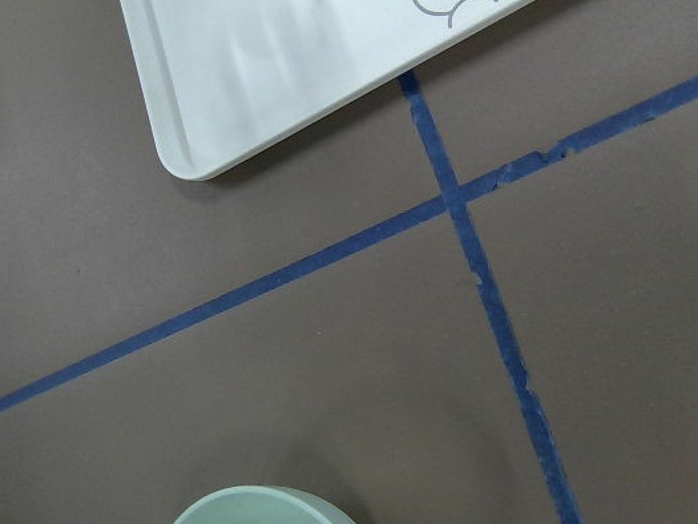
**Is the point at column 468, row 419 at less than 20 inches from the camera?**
Yes.

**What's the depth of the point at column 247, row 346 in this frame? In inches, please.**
It's 14.5 inches away.

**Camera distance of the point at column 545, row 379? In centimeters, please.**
About 29.2 centimeters from the camera.

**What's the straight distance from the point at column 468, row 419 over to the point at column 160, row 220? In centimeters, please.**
Around 23.8 centimeters.

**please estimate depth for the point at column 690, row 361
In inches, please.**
It's about 10.5 inches away.

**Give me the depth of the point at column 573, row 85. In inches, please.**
Estimated at 11.9 inches.

